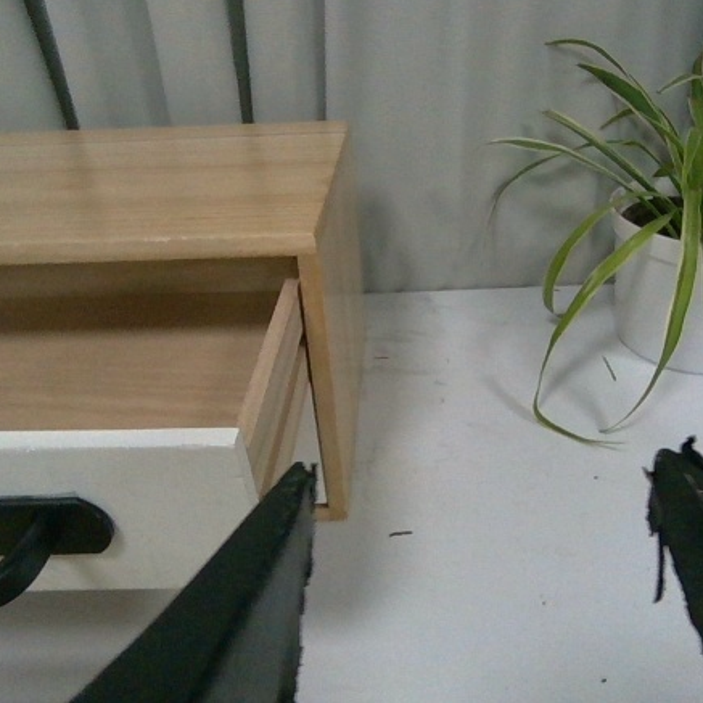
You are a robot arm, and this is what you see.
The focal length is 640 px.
Up or down in my own frame, to aim at the drawer seen at (65, 470)? Answer: down
Depth estimate for the drawer seen at (65, 470), please. (in centimeters) Answer: approx. 22 cm
How far apart sideways are the gripper tips and the drawer seen at (65, 470), and in what direction? (in centimeters) Answer: 13 cm left
